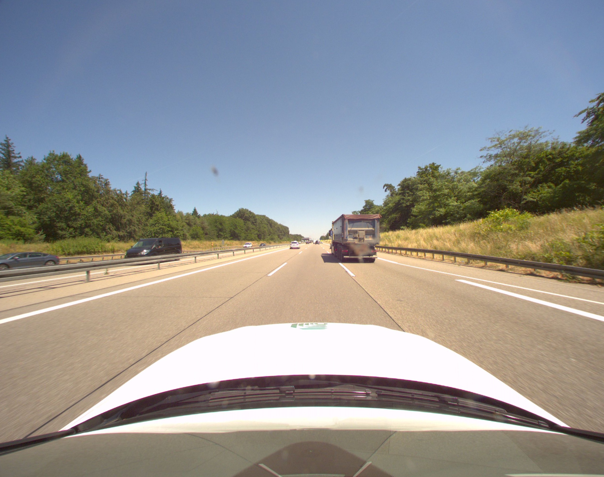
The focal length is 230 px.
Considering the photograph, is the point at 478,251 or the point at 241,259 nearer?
the point at 478,251

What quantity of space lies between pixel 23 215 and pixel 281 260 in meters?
46.2

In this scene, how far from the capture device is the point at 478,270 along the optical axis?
11.3 m

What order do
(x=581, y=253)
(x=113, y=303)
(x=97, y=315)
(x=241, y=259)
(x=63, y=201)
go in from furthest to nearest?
(x=63, y=201) → (x=241, y=259) → (x=581, y=253) → (x=113, y=303) → (x=97, y=315)

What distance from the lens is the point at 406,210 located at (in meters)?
53.6

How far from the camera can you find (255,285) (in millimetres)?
7639

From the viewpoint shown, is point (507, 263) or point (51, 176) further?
point (51, 176)

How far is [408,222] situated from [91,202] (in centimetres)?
6693

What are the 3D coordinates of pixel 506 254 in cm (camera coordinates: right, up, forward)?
(1136, -97, 1282)

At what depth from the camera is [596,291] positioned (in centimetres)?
660

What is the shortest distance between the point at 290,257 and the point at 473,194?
111 feet

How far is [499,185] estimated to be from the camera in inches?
1270

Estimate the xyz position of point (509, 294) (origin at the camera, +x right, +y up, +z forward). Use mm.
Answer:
(5594, -1561, 6224)

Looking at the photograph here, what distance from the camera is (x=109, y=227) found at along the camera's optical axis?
45825mm

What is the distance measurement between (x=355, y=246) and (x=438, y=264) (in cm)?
524

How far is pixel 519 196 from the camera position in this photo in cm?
2918

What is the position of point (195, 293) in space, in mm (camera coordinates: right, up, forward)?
(-3315, -1653, 6762)

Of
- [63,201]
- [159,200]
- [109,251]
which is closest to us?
[109,251]

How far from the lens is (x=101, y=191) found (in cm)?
4635

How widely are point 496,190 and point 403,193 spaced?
22.8 metres

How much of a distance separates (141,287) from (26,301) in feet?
7.99

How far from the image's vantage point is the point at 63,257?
1944 centimetres

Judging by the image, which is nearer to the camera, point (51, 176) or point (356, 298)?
point (356, 298)
